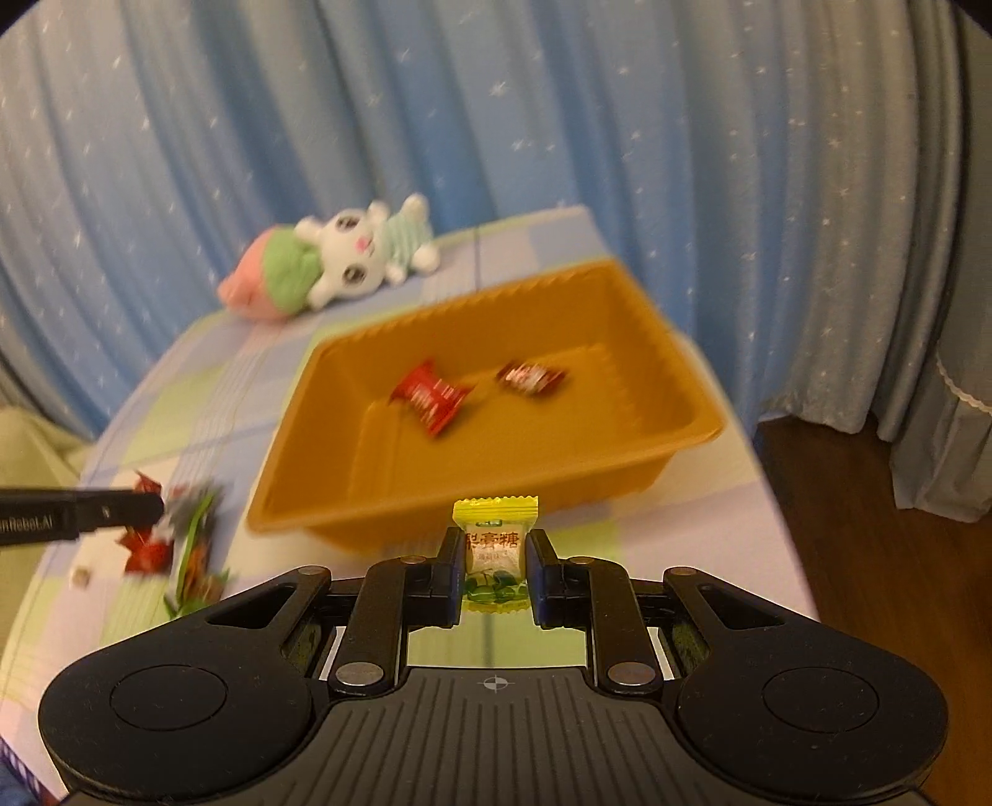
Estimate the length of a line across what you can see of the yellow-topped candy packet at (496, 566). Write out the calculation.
Real size ≈ 3.4 cm
Endpoints: (495, 498), (497, 612)
Size in pixels = √((497 - 495)² + (612 - 498)²) = 114 px
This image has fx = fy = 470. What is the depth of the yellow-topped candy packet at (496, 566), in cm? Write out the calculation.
Depth = focal length · real size / size in pixels = 470 · 3.4 / 114 = 14.0 cm
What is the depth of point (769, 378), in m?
1.10
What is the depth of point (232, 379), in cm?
54.6
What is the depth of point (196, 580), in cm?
29.0
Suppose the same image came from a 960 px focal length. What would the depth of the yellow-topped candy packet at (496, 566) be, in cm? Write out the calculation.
Depth = focal length · real size / size in pixels = 960 · 3.4 / 114 = 28.6 cm
